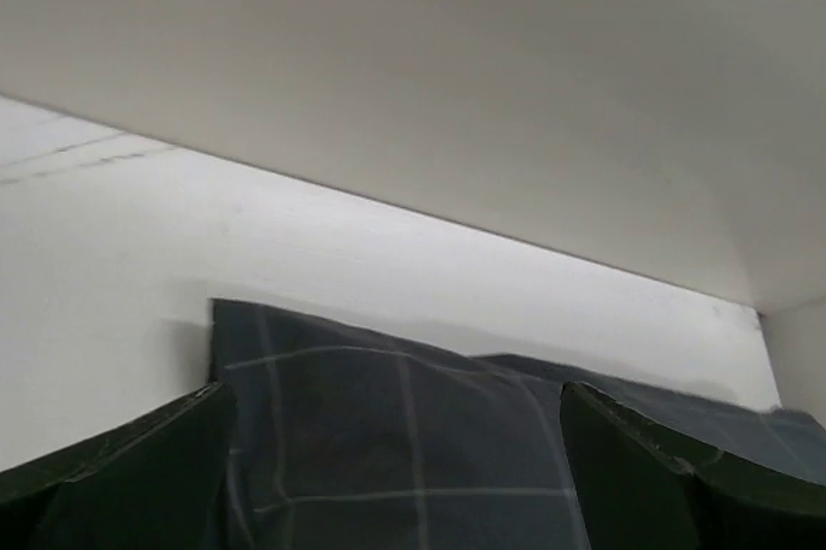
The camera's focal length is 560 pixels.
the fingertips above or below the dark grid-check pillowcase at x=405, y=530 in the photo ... above
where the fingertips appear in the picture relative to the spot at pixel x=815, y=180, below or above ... below
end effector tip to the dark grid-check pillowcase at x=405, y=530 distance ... 17.5 cm
